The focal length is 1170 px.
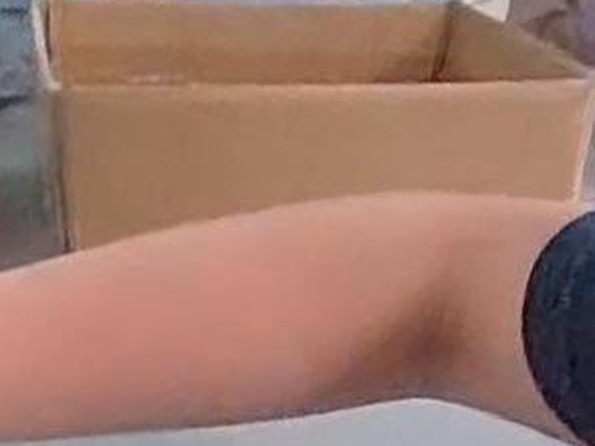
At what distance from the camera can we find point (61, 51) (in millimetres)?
832

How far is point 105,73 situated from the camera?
0.841 meters

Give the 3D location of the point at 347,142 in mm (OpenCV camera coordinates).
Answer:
(29, -47, 700)

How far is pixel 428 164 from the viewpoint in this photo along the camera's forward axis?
0.730 meters

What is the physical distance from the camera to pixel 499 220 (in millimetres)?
388

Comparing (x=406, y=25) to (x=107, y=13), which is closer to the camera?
(x=107, y=13)

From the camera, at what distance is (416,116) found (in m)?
0.688

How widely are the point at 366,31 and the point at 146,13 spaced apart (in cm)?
18.0

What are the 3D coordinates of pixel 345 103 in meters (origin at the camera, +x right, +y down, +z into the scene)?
(0.027, -0.067, 0.671)

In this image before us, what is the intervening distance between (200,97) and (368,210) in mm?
265

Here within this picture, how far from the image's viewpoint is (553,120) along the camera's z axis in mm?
721

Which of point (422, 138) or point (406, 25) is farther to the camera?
point (406, 25)

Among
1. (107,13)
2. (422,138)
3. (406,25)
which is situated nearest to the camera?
(422,138)

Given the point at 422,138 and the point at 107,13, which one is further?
the point at 107,13

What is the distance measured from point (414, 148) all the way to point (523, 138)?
0.067 meters

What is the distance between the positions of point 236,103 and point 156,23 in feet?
0.673

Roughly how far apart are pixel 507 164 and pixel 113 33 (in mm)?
290

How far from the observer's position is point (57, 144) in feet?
2.112

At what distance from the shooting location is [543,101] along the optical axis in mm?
711

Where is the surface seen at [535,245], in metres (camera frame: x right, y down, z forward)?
(0.074, 0.007, 0.378)

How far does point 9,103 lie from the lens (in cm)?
99.9

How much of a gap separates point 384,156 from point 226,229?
33.0cm

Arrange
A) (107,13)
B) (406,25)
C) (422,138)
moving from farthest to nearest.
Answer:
1. (406,25)
2. (107,13)
3. (422,138)
